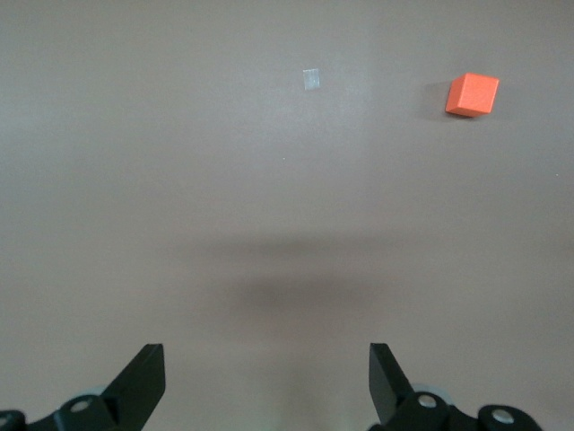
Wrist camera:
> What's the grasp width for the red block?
It measures about 6.3 centimeters.
